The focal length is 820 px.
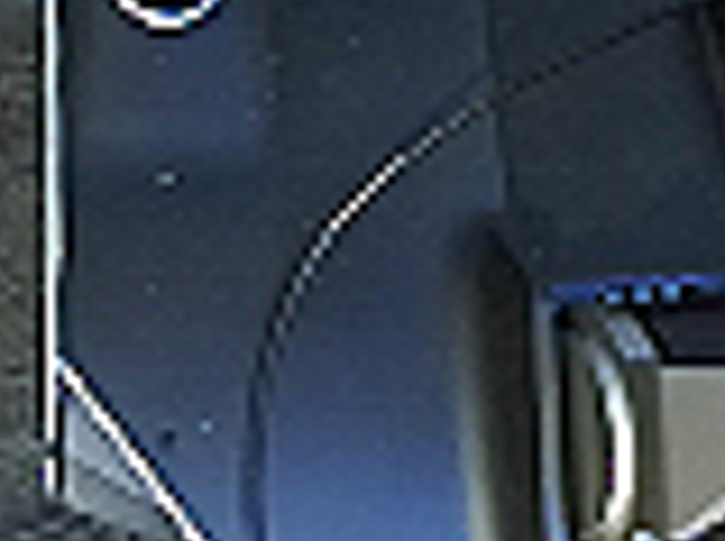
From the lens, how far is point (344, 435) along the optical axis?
41.1 cm

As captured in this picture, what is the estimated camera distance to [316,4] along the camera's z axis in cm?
45.7

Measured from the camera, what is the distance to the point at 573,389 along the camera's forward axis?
1.266 feet

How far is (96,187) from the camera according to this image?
41.7 cm

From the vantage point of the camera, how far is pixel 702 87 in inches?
21.11

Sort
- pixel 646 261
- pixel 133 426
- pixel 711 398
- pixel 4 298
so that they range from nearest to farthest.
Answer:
pixel 711 398 < pixel 133 426 < pixel 646 261 < pixel 4 298

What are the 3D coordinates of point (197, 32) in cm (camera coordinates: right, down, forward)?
(-8.1, -12.1, 43.9)

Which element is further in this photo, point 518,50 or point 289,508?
point 518,50

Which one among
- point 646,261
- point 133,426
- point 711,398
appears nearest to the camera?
point 711,398

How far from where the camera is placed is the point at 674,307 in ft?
1.253

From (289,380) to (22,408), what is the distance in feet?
1.129

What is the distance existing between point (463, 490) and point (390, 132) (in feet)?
0.632

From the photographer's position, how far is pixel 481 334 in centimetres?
42.0

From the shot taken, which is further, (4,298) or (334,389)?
(4,298)

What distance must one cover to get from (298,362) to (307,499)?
66 millimetres

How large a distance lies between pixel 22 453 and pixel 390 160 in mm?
403

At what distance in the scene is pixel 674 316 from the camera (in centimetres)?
37.3

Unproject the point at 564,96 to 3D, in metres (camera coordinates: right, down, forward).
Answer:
(0.129, -0.111, 0.512)

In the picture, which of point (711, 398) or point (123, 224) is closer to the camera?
point (711, 398)

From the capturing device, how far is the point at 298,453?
0.407m

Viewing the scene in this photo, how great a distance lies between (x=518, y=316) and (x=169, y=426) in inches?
6.83

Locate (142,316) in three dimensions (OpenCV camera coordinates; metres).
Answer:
(-0.101, 0.022, 0.410)

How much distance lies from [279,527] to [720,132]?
37.6 cm
